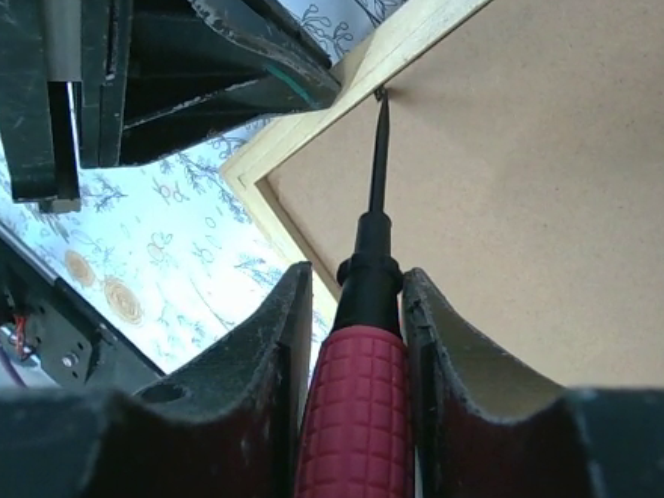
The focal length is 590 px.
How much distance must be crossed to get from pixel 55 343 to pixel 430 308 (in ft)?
1.341

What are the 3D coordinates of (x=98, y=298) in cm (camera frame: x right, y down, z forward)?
(-15.6, 3.2, 40.8)

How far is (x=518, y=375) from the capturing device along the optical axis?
0.083 m

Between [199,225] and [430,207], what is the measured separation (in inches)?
5.52

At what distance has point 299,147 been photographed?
0.238 meters

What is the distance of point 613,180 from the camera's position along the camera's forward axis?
182 mm

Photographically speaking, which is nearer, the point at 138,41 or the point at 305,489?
the point at 305,489

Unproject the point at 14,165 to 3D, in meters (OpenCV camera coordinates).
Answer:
(-0.078, -0.021, 0.147)

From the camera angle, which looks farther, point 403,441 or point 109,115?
point 109,115

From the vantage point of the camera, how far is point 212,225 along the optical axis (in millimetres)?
309

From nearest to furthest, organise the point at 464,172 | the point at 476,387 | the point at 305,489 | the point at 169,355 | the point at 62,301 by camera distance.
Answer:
the point at 476,387 → the point at 305,489 → the point at 464,172 → the point at 169,355 → the point at 62,301

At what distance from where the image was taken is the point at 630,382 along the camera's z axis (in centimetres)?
21.5

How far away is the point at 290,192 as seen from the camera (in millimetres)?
257

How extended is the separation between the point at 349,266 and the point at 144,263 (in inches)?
9.93

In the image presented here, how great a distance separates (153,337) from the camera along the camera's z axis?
0.393 m

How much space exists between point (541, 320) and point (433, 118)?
0.285ft

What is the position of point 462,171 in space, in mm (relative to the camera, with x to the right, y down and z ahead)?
(47, -28, 209)

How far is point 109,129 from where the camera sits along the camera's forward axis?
0.159 metres

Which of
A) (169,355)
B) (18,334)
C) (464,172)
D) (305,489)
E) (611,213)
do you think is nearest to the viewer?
(305,489)

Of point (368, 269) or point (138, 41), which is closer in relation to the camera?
point (368, 269)

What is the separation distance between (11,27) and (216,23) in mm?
46

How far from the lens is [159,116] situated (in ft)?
0.597
